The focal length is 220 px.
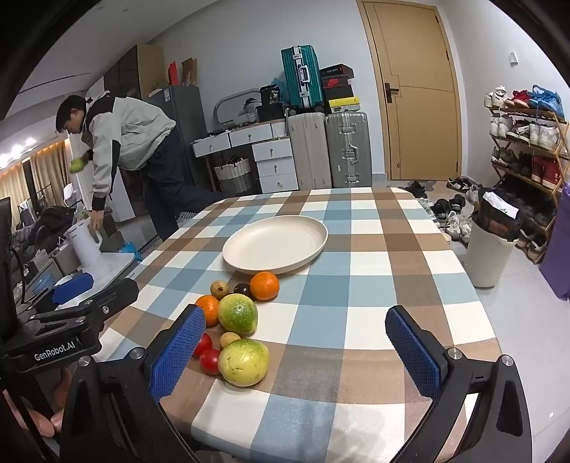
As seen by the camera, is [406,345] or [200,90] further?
[200,90]

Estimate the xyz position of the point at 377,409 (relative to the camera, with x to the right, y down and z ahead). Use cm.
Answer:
(7.9, 15.5, 15.5)

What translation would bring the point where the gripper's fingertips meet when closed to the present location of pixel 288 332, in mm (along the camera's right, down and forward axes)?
(-9, 72, 132)

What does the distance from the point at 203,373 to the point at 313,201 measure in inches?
21.75

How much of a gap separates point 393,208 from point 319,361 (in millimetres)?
459

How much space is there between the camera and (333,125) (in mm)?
1653

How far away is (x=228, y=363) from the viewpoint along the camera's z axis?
188 millimetres

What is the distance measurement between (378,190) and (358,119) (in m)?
1.279

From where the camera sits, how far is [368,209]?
54.9cm

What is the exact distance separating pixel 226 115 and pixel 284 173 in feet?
3.599

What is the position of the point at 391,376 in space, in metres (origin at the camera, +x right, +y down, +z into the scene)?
(0.100, 0.136, 0.182)

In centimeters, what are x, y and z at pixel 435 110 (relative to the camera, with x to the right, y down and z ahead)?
(161.6, -156.3, 175.6)

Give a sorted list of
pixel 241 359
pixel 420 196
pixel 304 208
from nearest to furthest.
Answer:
pixel 241 359
pixel 304 208
pixel 420 196

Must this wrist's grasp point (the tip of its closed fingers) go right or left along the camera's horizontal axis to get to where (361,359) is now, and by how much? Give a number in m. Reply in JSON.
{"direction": "right", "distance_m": 0.072}

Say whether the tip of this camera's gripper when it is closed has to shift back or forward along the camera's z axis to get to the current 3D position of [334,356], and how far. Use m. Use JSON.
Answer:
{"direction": "forward", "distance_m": 0.091}

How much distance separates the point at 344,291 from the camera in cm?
30.8

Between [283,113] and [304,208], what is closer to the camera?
[304,208]

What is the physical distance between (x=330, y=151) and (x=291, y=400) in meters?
1.925

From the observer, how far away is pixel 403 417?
0.139m

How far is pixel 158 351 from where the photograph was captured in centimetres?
6.6

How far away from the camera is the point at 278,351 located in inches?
9.33

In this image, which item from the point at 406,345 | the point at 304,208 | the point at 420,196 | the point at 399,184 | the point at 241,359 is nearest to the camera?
the point at 406,345

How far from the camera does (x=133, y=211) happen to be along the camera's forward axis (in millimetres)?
2644

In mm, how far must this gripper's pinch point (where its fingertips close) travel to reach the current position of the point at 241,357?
110

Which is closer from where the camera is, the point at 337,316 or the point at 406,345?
the point at 406,345

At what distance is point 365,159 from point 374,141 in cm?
59.7

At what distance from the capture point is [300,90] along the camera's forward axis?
1.566m
